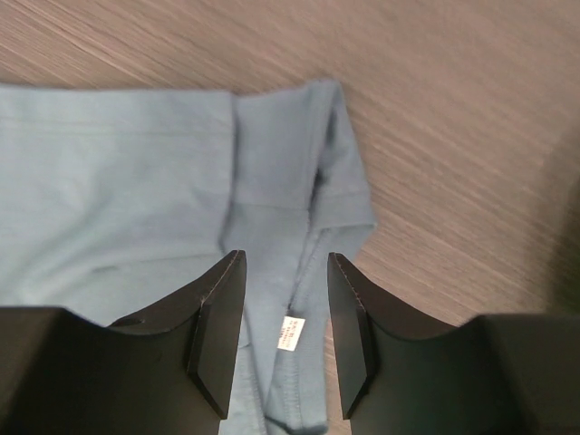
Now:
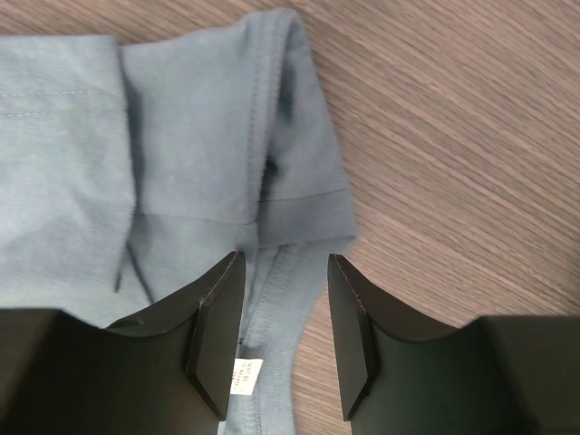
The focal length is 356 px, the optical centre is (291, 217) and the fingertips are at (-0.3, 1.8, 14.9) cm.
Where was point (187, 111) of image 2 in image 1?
[269, 138]
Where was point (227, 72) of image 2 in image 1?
[296, 115]
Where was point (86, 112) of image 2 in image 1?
[210, 135]
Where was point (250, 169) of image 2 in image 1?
[306, 176]
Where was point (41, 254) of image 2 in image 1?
[167, 225]
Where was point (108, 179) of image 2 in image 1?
[215, 179]
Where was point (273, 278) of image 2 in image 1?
[315, 255]
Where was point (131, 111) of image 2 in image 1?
[237, 136]
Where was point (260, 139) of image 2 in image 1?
[313, 157]
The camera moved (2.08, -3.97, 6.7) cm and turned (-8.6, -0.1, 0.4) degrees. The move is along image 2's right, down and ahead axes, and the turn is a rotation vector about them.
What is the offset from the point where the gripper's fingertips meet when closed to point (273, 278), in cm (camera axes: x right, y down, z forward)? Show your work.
Same point in image 1: (315, 255)
Lens distortion: small
Corrected for the turn = (315, 255) rotated by (8.6, 0.1, -0.4) degrees = (316, 201)
Parallax in y = 201 − 278 = -77 px
Pixels from centre = 201 − 217 = -16 px
Depth = (focal length × move down − pixels from centre × move ahead) / parallax = (356 × (-3.97) − (-16) × 6.7) / (-77) = (-1413.32 − (-107.2)) / (-77) = -1306.12 / (-77) = 17.0 cm
Right of the camera = (x − centre x) × depth / focal length = (273 − 291) × 17.0 / 356 = -0.9 cm
Down from the camera = (y − centre y) × depth / focal length = (278 − 217) × 17.0 / 356 = 2.9 cm
From the fingertips = (right, down, depth) − fingertips = (-0.9, 2.9, 17.0) − (-0.3, 1.8, 14.9) = (-0.6, 1.1, 2.1) cm
Is that point where the fingertips would close? no
